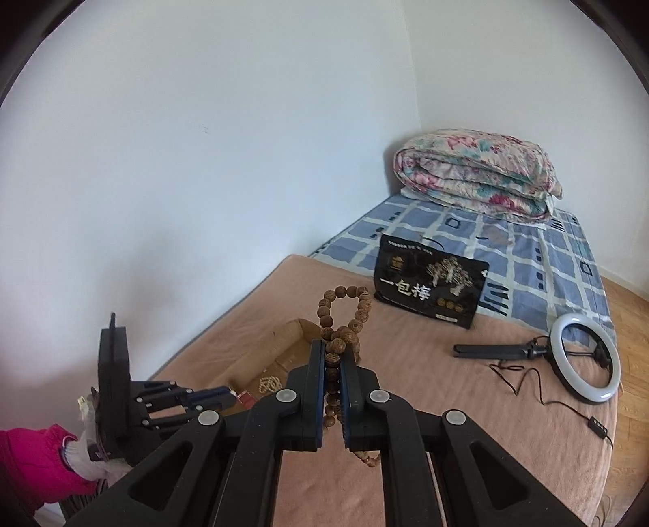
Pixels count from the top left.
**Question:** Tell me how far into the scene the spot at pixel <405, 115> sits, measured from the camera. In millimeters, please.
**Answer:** 1017 millimeters

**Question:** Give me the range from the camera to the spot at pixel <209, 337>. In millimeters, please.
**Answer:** 542 millimeters

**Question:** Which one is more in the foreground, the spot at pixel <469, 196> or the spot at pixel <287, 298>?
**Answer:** The spot at pixel <287, 298>

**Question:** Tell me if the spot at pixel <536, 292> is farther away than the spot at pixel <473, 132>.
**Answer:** No

